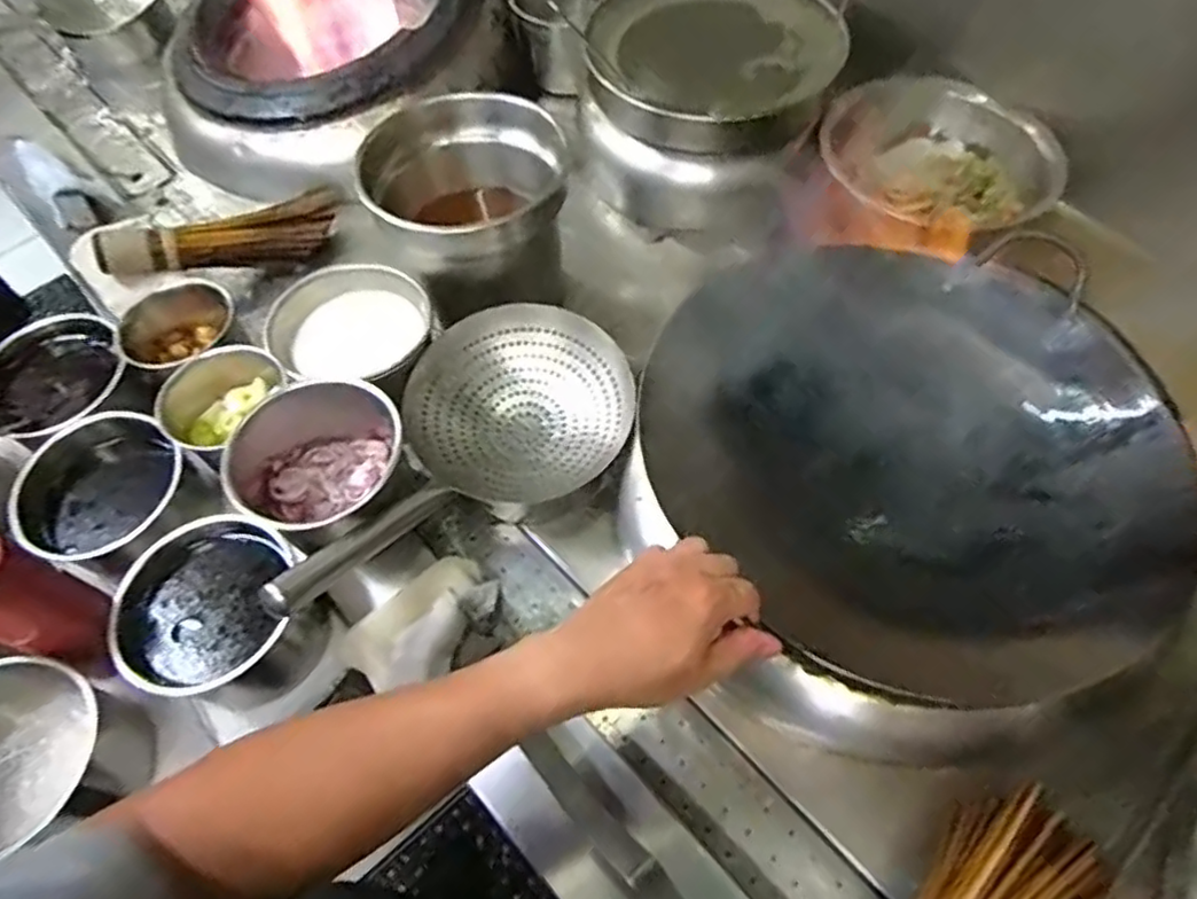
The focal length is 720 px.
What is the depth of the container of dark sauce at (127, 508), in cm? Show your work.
Edges: (26, 550), (176, 442)
Physical span across the view ≈ 19.3 cm
Span in the image = sqrt((176 - 26)^2 + (550 - 442)^2) = 185 px
Distance from the camera = focal length * physical span / span in the image = 720 * 19.3 / 185 = 75.1 cm
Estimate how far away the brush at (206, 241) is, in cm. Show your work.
Edges: (94, 249), (349, 202)
Physical span across the view ≈ 34.9 cm
Span in the image = sqrt((349 - 94)^2 + (249 - 202)^2) = 259 px
Distance from the camera = focal length * physical span / span in the image = 720 * 34.9 / 259 = 97.0 cm
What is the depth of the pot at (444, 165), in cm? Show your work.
Edges: (355, 182), (567, 182)
Physical span across the view ≈ 25.3 cm
Span in the image = 567 - 355 = 212 px
Distance from the camera = focal length * physical span / span in the image = 720 * 25.3 / 212 = 85.9 cm
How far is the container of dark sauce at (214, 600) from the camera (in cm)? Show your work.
Edges: (110, 615), (330, 613)
Physical span across the view ≈ 20.6 cm
Span in the image = sqrt((330 - 110)^2 + (615 - 613)^2) = 220 px
Distance from the camera = focal length * physical span / span in the image = 720 * 20.6 / 220 = 67.4 cm
